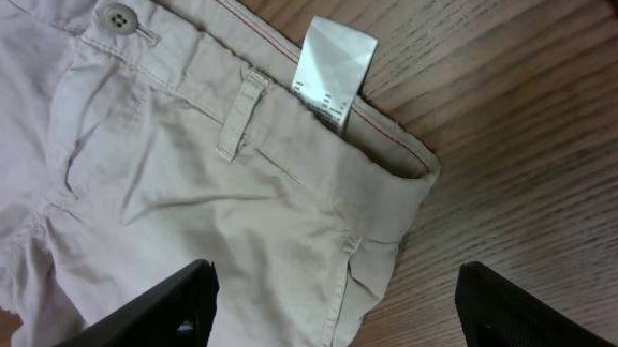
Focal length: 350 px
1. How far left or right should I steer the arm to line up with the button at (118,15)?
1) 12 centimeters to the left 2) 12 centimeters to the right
1
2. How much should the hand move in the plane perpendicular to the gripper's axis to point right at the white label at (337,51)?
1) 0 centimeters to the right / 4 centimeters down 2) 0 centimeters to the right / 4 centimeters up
2
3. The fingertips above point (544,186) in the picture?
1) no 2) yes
1
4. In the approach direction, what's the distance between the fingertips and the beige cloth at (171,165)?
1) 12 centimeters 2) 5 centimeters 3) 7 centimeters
1
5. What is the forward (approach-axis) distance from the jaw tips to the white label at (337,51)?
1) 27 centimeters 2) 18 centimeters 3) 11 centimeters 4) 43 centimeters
3
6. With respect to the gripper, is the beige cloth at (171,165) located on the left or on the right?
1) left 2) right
1
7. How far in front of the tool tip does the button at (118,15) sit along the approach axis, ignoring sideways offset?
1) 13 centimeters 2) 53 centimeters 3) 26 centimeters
1
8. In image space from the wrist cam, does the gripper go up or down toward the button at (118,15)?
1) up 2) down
1
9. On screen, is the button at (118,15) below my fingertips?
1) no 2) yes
1
